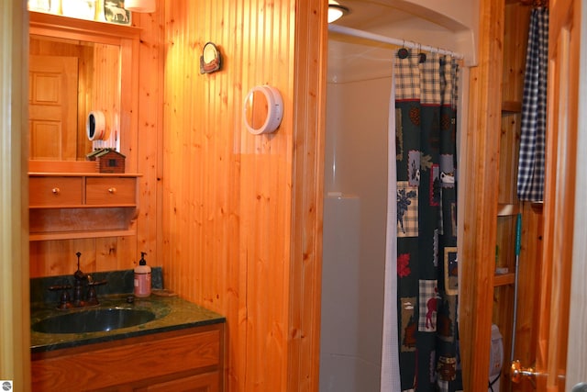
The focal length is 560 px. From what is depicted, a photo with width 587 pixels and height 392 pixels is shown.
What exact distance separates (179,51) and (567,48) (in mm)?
2059

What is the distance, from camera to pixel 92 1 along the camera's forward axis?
271 cm

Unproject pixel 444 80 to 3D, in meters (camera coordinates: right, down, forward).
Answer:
(0.69, -0.53, 2.54)

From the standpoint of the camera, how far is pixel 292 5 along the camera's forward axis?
198 centimetres

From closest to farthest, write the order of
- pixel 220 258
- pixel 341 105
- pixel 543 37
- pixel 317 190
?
pixel 317 190, pixel 220 258, pixel 543 37, pixel 341 105

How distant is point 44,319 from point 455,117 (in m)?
2.04

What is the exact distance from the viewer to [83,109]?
106 inches

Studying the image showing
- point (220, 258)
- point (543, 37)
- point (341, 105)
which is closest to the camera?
point (220, 258)

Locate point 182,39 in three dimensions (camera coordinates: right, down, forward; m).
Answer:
(-0.55, -0.77, 2.75)

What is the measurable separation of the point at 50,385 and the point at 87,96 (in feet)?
4.42

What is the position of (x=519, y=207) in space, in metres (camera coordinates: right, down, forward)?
(1.30, 0.07, 3.20)

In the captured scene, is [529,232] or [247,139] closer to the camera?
[247,139]

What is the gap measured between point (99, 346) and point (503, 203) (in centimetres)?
226

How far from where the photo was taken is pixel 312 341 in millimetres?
2100

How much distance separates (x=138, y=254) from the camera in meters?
2.91

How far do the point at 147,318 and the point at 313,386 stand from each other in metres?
0.89

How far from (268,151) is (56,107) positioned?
117 centimetres

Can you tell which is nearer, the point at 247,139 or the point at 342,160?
the point at 247,139

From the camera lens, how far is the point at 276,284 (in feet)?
6.86

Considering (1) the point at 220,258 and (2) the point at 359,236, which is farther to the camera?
(2) the point at 359,236

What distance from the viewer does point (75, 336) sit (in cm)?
217

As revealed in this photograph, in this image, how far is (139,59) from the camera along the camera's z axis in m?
2.85

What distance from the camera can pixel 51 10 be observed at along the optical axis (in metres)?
2.60
